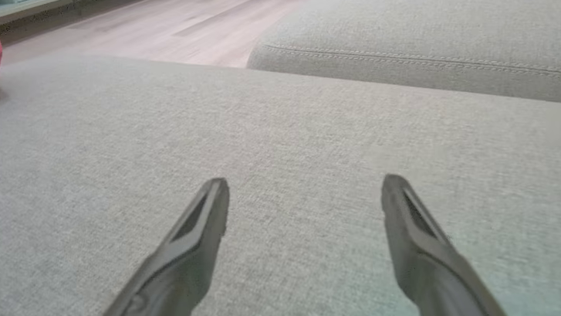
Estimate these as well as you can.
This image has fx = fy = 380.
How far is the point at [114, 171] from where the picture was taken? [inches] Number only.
7.7
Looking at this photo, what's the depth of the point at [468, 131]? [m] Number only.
0.200
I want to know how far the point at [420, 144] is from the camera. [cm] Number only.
19.0
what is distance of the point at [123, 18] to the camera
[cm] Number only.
217.6
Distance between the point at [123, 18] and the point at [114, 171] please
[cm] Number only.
227.7
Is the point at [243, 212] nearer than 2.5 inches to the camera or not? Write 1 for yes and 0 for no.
0
